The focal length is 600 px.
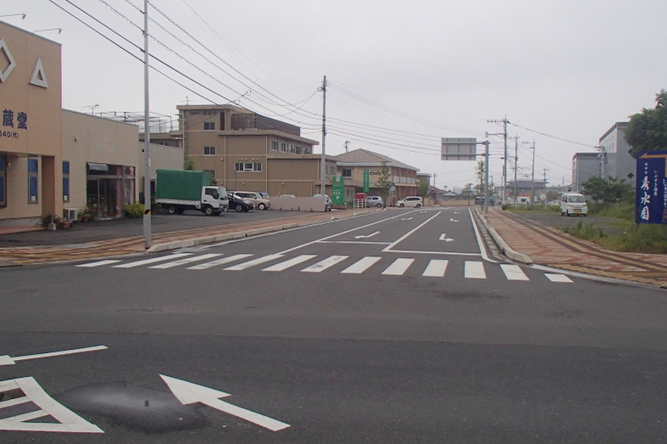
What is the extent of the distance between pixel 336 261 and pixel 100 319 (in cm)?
867

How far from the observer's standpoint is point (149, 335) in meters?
8.10

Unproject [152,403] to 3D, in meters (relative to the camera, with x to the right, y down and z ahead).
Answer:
(-1.61, 1.62, 5.44)

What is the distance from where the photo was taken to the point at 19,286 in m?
12.5

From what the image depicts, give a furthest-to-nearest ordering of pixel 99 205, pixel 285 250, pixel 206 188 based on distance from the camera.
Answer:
pixel 206 188
pixel 99 205
pixel 285 250

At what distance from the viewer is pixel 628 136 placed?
136ft

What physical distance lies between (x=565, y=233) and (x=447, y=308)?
20299mm

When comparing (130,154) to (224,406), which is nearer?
(224,406)

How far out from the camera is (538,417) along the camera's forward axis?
16.8 feet

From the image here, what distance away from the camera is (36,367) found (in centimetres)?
660

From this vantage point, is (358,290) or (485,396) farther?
(358,290)

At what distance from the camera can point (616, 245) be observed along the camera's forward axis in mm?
20463

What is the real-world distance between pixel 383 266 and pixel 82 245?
10.8 meters

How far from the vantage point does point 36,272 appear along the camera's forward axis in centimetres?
1472

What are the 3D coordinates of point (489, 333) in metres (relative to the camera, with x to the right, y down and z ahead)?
(2.17, 1.54, 8.36)

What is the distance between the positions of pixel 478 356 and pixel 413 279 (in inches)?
254

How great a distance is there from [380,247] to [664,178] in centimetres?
912

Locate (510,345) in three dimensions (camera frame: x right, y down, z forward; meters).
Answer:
(2.26, 1.57, 7.69)

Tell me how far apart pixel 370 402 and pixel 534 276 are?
10.2 metres

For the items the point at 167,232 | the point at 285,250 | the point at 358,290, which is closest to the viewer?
the point at 358,290

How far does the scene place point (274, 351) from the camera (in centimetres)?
725

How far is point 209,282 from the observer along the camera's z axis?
1300 centimetres

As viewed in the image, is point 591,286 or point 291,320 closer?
point 291,320
